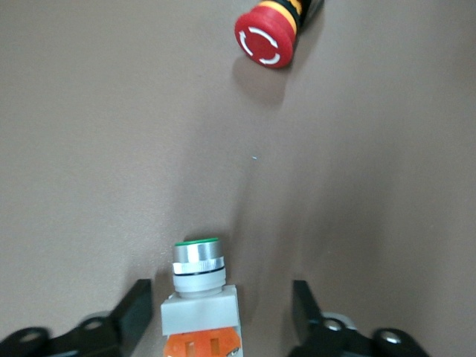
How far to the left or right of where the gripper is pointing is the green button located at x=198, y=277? Left: 0.011 m.
